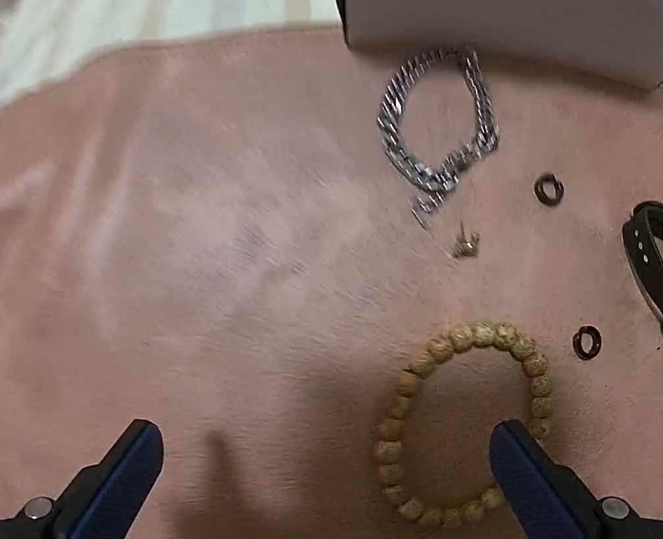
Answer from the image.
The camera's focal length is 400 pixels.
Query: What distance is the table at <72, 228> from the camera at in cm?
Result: 15.4
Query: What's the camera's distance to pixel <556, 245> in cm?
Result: 14.4
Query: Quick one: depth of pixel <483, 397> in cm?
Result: 13.5
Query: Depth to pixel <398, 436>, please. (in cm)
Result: 13.3
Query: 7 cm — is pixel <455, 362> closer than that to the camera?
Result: no
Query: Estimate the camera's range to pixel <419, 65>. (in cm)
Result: 16.1
